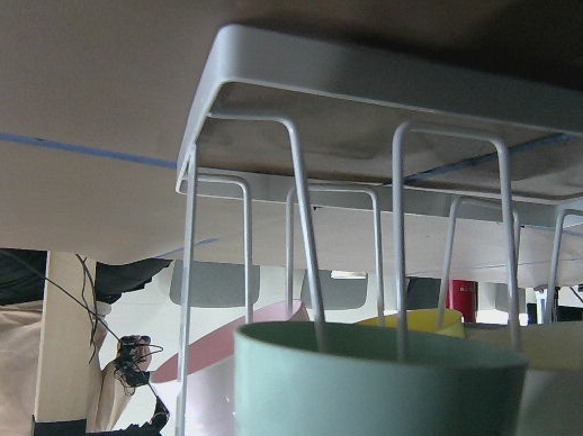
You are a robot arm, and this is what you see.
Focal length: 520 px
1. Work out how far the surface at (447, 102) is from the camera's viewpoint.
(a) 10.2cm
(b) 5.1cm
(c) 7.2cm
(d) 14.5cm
d
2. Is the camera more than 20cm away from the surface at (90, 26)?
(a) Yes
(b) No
b
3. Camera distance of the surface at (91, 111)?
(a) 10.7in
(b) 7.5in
b
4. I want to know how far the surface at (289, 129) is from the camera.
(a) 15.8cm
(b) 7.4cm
a
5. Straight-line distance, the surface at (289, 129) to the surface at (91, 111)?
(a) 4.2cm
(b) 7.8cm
b
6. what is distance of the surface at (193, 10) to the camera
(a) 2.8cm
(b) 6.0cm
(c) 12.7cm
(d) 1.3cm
c
